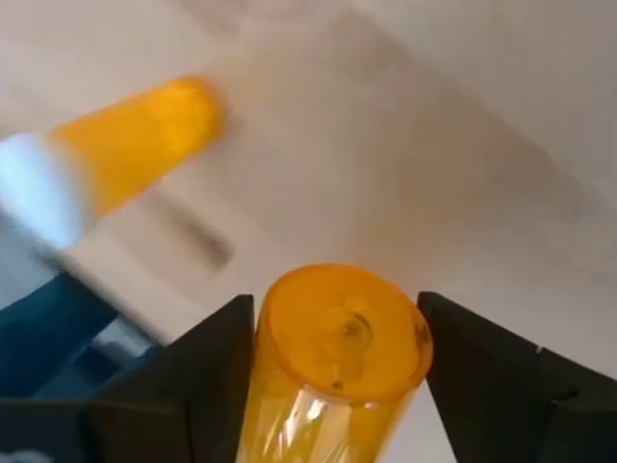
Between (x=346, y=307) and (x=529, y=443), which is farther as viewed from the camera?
(x=346, y=307)

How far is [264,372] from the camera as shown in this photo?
0.094 m

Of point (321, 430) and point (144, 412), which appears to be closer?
point (144, 412)

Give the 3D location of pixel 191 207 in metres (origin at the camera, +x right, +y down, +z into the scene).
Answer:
(-0.045, -0.009, 0.163)

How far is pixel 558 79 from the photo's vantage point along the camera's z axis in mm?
93

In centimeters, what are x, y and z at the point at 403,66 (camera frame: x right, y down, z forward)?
(2.2, -3.9, 10.5)

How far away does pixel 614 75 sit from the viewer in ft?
0.292

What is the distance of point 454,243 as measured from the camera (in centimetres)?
12.5

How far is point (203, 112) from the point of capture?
127mm

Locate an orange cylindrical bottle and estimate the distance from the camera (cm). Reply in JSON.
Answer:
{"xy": [338, 354], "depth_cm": 9.2}

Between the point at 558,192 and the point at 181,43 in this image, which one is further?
the point at 181,43

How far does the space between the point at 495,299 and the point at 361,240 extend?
1.69 inches

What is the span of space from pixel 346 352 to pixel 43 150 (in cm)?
7.5

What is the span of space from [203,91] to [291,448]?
0.100m

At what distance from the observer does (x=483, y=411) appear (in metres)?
0.075

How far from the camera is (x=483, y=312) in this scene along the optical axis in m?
0.133

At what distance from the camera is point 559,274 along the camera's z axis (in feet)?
0.383

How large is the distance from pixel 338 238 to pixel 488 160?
2.04 inches
